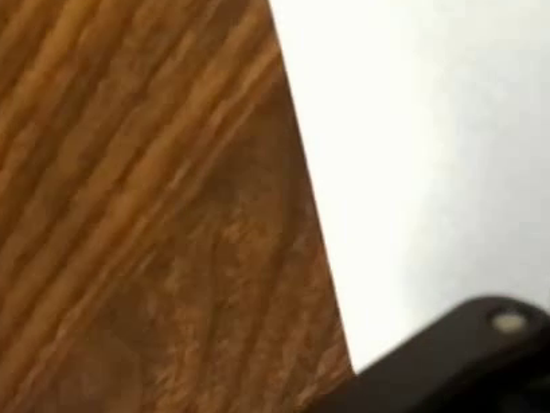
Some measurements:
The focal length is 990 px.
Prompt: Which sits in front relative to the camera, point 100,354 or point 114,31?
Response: point 114,31

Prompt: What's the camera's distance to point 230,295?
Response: about 23.2 centimeters

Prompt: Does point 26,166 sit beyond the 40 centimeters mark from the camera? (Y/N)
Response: N

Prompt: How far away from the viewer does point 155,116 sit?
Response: about 21.6 centimeters

